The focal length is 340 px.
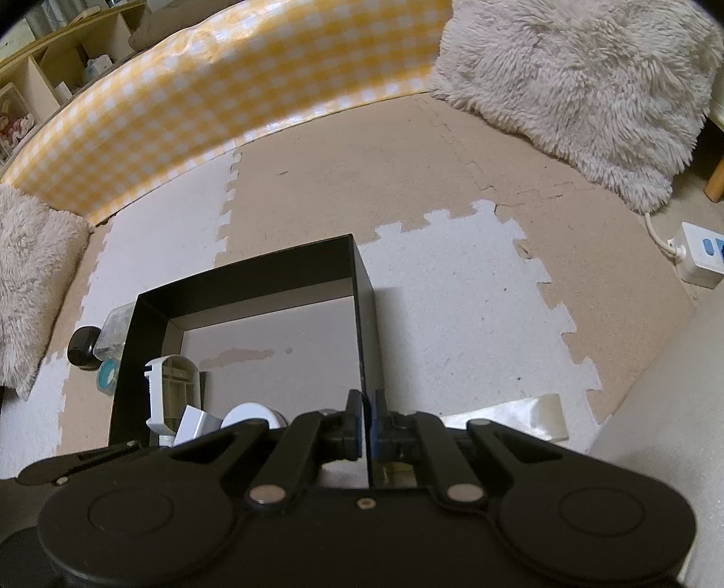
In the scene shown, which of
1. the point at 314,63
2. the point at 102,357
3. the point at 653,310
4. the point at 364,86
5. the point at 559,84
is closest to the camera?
the point at 653,310

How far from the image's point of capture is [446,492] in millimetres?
55

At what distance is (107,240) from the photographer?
0.446 metres

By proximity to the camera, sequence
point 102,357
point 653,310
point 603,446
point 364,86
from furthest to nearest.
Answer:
point 364,86, point 102,357, point 653,310, point 603,446

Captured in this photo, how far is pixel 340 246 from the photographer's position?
0.218 metres

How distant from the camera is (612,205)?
264mm

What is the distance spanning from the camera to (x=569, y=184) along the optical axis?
28.7 cm

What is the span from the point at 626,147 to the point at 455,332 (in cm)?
26.1

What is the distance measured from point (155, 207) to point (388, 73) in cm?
41.8

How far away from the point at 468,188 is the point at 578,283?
0.472 ft

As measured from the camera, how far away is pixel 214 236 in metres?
0.359

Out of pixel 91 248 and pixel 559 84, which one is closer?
pixel 559 84

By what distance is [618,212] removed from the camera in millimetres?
259

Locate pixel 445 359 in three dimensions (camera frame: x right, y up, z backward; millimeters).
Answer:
(53, -32, -231)

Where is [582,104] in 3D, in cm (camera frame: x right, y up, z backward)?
(20.8, 20.4, -23.1)

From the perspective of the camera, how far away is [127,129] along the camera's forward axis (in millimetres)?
354

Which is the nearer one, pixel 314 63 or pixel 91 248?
pixel 314 63

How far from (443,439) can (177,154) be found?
578 millimetres

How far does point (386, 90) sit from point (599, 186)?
0.338m

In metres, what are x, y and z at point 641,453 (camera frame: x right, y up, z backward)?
(0.142, -0.073, -0.120)

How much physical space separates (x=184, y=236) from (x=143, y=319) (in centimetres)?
17.7

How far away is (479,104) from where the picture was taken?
340 mm
